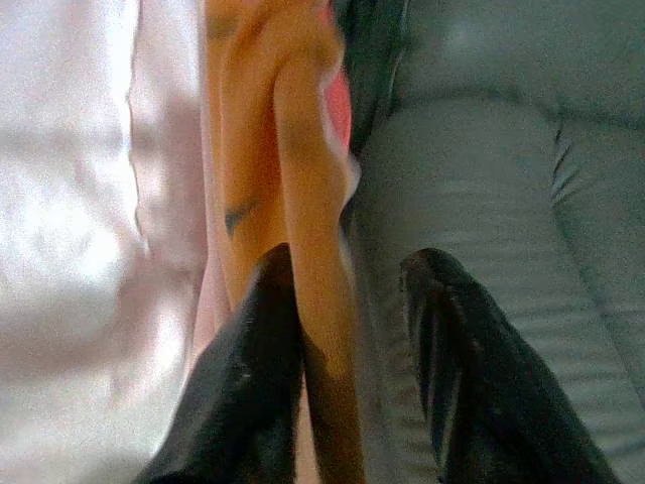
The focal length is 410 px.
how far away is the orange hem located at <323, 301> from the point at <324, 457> Looks like 0.029m.
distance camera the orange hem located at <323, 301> 0.072m from the camera.
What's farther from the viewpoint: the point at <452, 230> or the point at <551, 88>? The point at <551, 88> is further away.
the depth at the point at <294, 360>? Roughly 0.068m.
